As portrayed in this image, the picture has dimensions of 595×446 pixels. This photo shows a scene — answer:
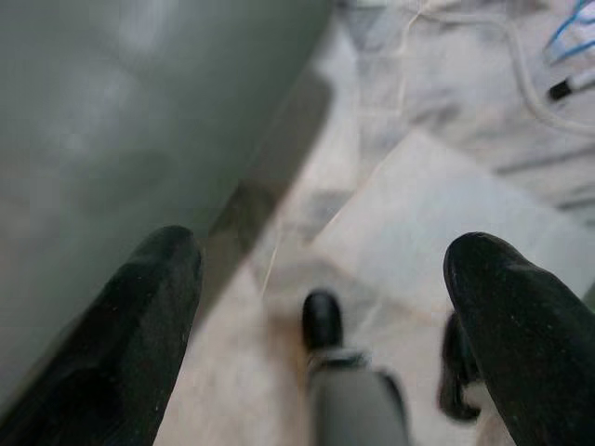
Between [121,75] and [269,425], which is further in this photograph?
[269,425]

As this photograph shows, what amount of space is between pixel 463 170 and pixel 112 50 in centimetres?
61.9

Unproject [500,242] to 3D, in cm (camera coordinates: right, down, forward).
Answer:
(4.7, 0.5, 8.9)

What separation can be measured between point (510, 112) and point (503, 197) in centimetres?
15.8

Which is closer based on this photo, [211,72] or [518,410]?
[518,410]

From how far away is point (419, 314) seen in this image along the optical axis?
2.222ft

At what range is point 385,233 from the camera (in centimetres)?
68.2

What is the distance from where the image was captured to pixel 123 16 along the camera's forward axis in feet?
0.733

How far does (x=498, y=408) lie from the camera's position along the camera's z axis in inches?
3.10

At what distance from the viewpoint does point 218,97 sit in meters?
0.260

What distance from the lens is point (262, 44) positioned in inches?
10.47

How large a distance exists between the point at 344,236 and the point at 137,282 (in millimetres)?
617

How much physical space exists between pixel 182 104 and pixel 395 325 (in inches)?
22.01

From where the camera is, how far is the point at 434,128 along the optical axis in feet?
2.266

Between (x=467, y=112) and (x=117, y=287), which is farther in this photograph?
(x=467, y=112)

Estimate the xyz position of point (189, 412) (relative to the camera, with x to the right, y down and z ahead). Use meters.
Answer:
(-0.201, 0.339, 0.678)

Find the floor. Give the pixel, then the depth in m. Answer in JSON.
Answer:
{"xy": [436, 215], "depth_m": 0.685}

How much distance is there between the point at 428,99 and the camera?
2.270ft
